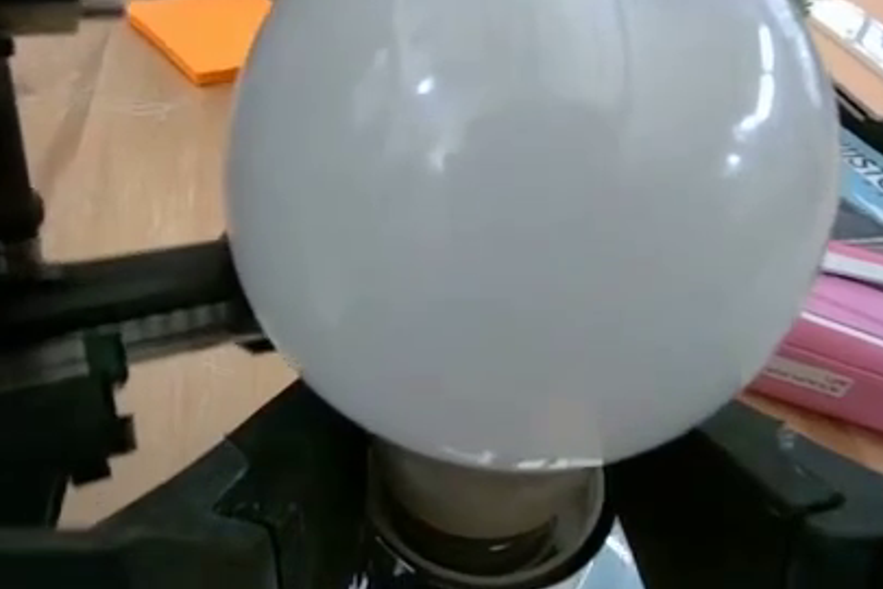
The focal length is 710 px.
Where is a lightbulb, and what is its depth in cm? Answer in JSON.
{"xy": [530, 158], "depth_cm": 5.6}
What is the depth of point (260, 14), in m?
0.372
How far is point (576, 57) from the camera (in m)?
0.056
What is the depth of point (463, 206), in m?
0.057
